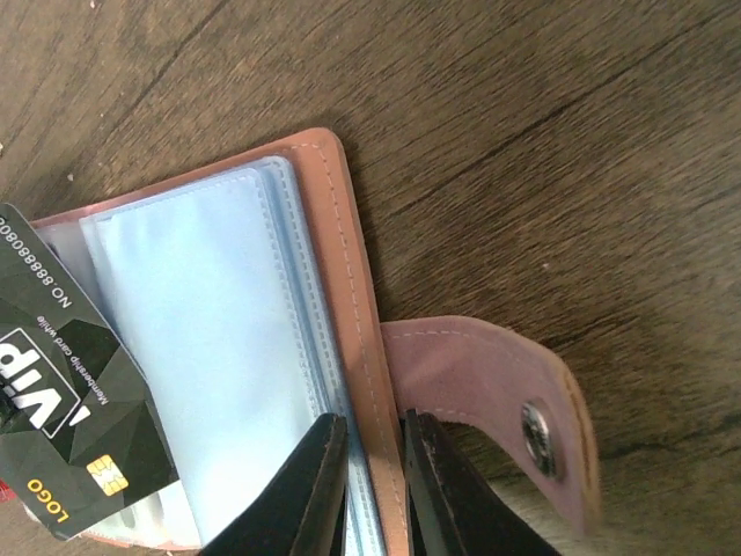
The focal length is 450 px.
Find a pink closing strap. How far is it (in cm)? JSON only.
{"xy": [464, 370], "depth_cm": 8.7}
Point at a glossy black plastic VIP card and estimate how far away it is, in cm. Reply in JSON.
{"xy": [83, 446], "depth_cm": 12.4}
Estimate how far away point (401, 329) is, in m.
0.09
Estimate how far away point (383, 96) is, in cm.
8.6
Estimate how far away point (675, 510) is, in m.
0.08
